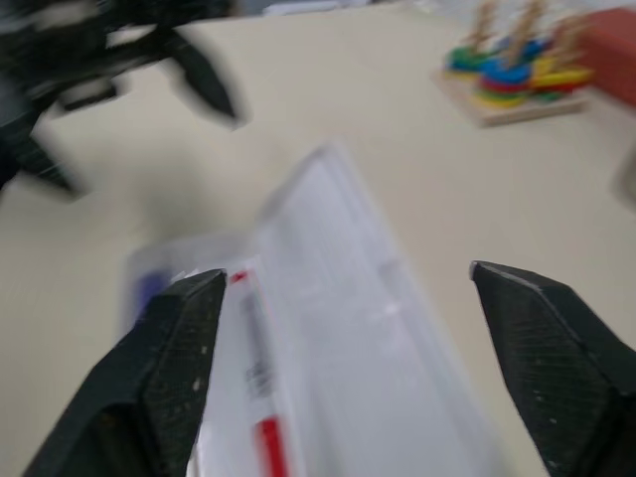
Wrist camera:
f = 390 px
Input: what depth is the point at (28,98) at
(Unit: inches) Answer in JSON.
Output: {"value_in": 7.1}
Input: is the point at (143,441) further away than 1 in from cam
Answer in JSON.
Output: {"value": true}
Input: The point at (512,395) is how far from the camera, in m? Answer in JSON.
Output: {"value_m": 0.083}
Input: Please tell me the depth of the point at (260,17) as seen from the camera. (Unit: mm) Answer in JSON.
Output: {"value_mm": 646}
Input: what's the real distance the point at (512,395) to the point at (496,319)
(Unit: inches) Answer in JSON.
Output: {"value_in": 0.7}
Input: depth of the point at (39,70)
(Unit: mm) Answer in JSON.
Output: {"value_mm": 184}
